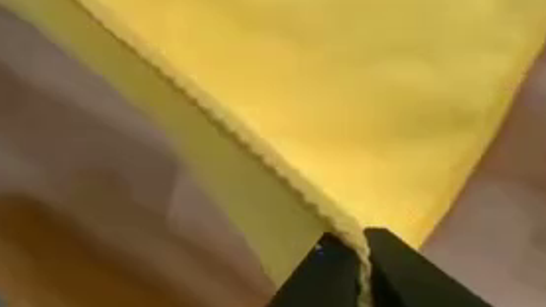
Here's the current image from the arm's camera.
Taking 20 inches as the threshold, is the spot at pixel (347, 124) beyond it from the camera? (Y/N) N
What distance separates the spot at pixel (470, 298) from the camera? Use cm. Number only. 7.8
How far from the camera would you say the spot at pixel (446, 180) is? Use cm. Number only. 22.5
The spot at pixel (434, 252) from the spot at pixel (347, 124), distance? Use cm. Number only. 5.6
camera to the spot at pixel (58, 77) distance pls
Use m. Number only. 0.308
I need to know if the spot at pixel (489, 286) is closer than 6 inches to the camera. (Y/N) N
